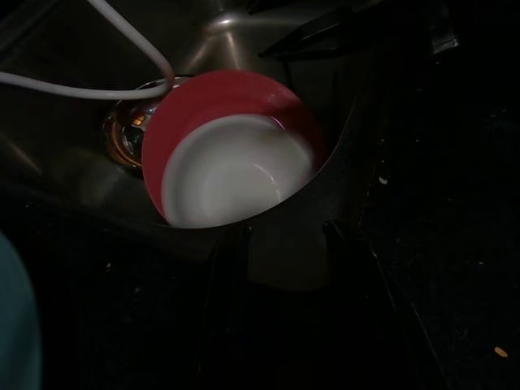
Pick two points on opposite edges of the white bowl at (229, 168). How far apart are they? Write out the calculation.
Actual size ≈ 14.6 cm
Endpoints: (162, 191), (305, 143)
Size in pixels = √((305 − 162)² + (191 − 143)²) = 151 px
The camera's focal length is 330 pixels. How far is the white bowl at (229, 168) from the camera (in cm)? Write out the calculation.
Distance from the camera = focal length × actual size / size in pixels = 330 × 14.6 / 151 = 31.9 cm
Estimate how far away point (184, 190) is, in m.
0.32
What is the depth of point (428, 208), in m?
0.12
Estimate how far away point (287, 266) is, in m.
0.12
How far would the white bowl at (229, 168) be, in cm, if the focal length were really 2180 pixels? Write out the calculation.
Distance from the camera = focal length × actual size / size in pixels = 2180 × 14.6 / 151 = 210.8 cm
